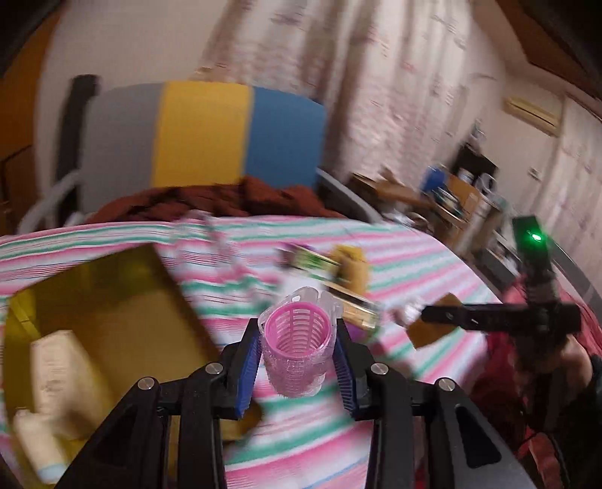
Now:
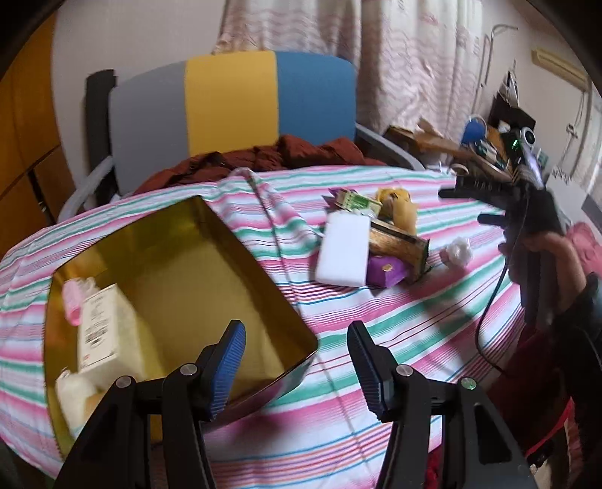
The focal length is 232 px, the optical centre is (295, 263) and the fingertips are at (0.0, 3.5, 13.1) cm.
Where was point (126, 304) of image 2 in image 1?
[81, 353]
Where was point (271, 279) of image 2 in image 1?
[218, 339]
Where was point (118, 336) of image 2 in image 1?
[75, 389]
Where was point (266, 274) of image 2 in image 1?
[214, 334]
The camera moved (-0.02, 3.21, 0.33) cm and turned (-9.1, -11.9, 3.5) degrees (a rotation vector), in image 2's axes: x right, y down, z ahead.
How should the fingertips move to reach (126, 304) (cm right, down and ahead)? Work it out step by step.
In image 1: (81, 353)
Lens distortion: too large to triangulate
Estimated depth ~ 20.7 cm
Right of the camera ~ -19.0 cm
Down from the camera ~ 4.6 cm
From the fingertips = (right, down, depth) - fingertips = (-19.0, 4.6, 20.7) - (0.0, 3.5, 13.1) = (-19.0, 1.1, 7.6) cm
Is that point where the fingertips would close? no
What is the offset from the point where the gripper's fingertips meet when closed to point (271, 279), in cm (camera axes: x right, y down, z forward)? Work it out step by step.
In image 1: (218, 339)
Lens distortion: too large to triangulate
Estimated depth ~ 20.5 cm
Right of the camera = (x - centre x) * depth / focal length = (271 - 295) * 20.5 / 232 = -2.1 cm
Down from the camera = (y - centre y) * depth / focal length = (279 - 263) * 20.5 / 232 = 1.4 cm
From the fingertips = (right, down, depth) - fingertips = (-2.1, 1.4, 20.5) - (0.0, 3.5, 13.1) = (-2.1, -2.1, 7.4) cm
Is that point where the fingertips would close? no
